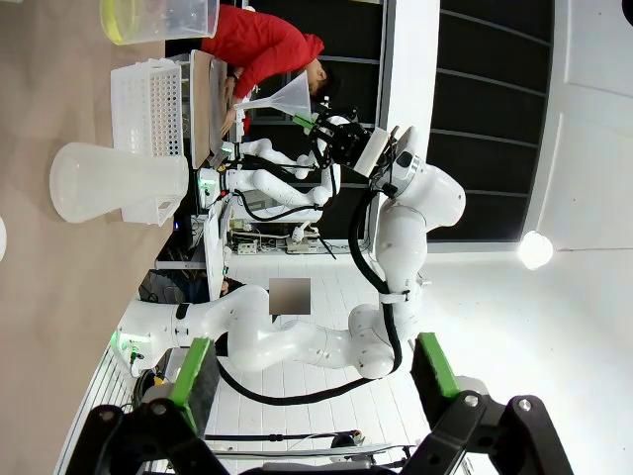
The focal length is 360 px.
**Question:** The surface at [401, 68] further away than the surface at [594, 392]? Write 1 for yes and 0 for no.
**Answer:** 1

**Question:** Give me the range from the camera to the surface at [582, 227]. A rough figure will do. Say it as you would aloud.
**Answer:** three hundred ninety-five centimetres

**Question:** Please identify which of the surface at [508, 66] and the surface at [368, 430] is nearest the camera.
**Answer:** the surface at [368, 430]

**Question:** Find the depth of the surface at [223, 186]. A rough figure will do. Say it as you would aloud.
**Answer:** one hundred ninety-seven centimetres

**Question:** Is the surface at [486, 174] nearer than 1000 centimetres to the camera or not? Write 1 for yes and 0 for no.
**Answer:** 1

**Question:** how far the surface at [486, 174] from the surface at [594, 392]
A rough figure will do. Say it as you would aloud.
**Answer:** three hundred forty-eight centimetres

